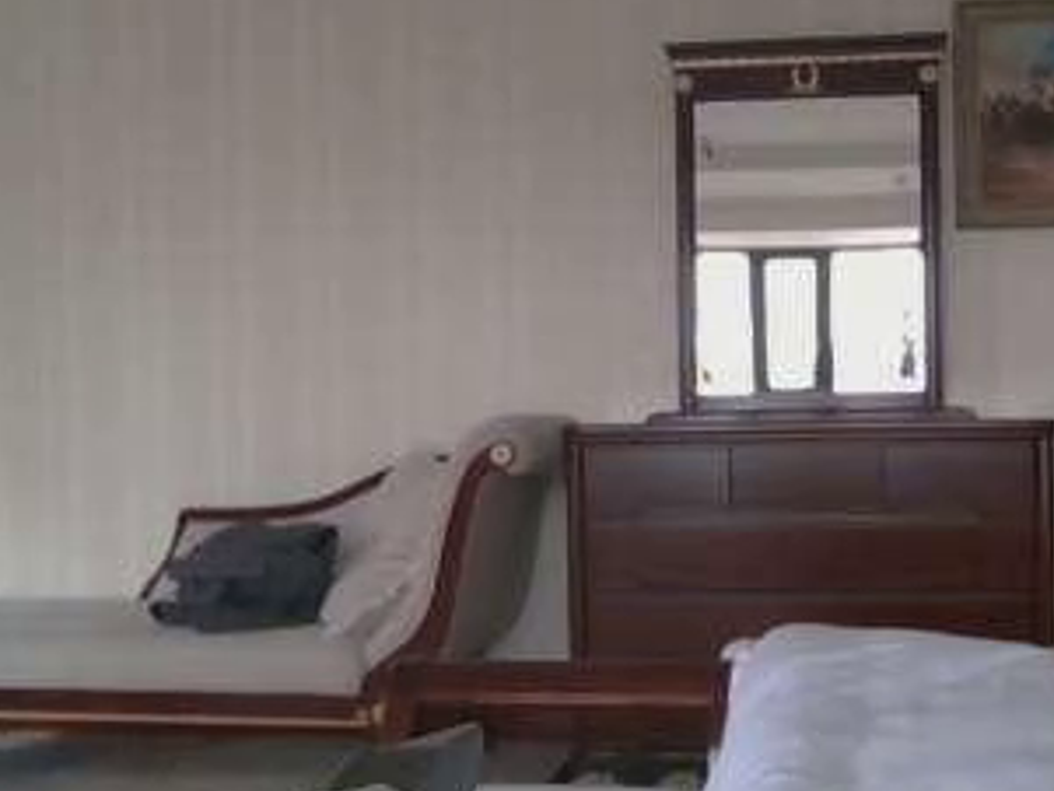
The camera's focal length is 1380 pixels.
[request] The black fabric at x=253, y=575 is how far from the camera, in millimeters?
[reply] approx. 3299 millimeters
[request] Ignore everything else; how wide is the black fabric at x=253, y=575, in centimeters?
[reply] approx. 25.6 centimeters
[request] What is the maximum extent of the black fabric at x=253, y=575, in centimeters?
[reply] approx. 37.9 centimeters
